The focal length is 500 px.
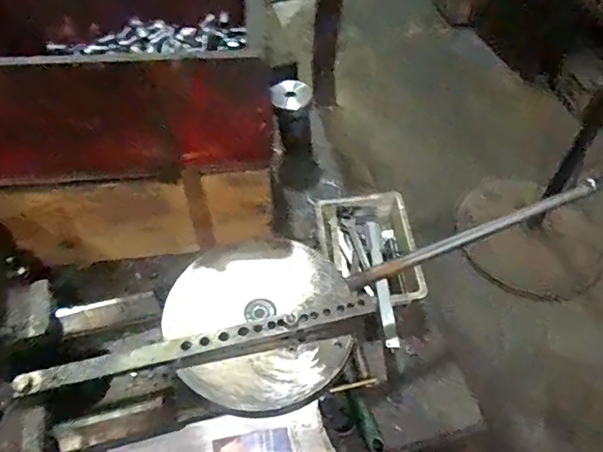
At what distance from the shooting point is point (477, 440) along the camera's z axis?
1353 millimetres

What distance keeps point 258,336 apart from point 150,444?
182mm

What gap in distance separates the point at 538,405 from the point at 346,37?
1431mm

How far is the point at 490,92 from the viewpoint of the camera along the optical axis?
2.114 metres

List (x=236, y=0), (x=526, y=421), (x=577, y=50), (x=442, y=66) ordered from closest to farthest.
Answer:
(x=236, y=0), (x=526, y=421), (x=577, y=50), (x=442, y=66)

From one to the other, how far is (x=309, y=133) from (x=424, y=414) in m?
0.468

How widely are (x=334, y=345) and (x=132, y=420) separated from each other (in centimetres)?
19.9

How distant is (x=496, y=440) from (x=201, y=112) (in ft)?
4.102

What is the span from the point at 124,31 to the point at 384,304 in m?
0.495

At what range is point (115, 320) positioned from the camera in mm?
529

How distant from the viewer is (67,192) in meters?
0.606

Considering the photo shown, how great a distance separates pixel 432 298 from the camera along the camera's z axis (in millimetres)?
1407

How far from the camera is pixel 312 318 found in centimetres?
48.6

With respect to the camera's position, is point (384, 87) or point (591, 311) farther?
point (384, 87)

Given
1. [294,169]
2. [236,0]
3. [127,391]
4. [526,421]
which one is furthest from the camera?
[526,421]

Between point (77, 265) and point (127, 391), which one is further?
point (77, 265)

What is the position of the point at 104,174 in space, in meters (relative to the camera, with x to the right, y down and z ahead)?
(-0.237, -0.062, 0.605)

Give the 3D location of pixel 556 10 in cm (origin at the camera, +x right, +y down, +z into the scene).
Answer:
(102.3, -86.6, 198.6)

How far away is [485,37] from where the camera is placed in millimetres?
2208

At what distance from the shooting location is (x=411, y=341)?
2.050 ft

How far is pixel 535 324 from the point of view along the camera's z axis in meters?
1.480

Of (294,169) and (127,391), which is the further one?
(294,169)

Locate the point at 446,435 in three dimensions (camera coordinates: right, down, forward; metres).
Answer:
(0.164, 0.237, 0.563)
